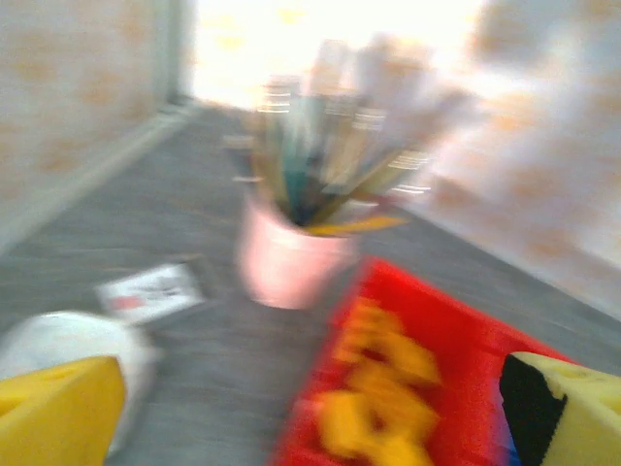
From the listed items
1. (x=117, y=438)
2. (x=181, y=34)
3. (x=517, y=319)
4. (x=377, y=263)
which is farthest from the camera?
(x=181, y=34)

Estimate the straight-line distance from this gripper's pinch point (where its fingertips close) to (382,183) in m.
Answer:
0.231

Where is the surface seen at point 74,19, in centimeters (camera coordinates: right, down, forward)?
(-23.1, -21.3, 37.7)

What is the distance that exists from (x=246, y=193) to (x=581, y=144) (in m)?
0.376

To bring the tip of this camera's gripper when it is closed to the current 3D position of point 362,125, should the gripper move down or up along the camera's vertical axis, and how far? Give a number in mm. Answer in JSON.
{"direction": "up", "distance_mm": 126}

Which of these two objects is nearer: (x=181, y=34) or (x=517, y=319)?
(x=517, y=319)

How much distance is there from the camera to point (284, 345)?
1.150 feet

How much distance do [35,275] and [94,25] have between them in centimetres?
26.8

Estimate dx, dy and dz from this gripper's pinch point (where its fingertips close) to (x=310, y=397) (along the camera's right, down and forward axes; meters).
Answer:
(0.002, 0.074, 0.159)

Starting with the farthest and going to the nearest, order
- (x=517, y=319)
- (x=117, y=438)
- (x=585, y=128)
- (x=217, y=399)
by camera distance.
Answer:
(x=517, y=319) → (x=585, y=128) → (x=217, y=399) → (x=117, y=438)

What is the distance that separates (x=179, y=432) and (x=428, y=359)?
0.228 meters

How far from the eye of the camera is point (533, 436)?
82 mm

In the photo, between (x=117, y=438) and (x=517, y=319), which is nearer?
(x=117, y=438)

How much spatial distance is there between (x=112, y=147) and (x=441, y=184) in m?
0.416

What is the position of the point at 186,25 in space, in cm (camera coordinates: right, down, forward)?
(-15.8, -27.6, 50.2)

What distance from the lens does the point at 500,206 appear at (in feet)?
1.617

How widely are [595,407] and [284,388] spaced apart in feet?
0.946

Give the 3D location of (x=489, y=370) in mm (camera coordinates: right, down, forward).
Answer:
(145, 107, 298)

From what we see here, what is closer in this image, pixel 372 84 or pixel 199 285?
pixel 199 285

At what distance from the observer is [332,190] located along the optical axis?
0.314 metres

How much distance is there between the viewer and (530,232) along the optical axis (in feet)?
1.637

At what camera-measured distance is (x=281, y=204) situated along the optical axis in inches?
11.92

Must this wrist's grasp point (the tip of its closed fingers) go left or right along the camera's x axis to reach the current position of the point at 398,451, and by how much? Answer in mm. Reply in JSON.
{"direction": "right", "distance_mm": 67}

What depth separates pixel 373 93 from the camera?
18.31 inches

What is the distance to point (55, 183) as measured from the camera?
397 millimetres

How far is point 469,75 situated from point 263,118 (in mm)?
255

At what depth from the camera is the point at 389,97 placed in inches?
18.09
